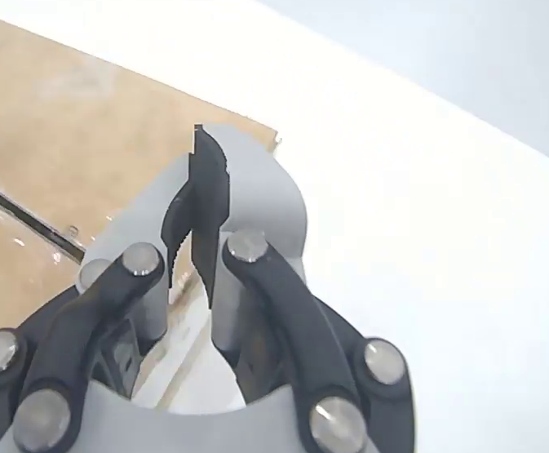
Calculate the distance from the box at [18, 123] to the table at [426, 230].
=> 357 mm.
distance from camera to the table at [426, 230]?
=> 392 mm.
The box at [18, 123] vs point [6, 416], which is nearer the lens?
=> Point [6, 416].
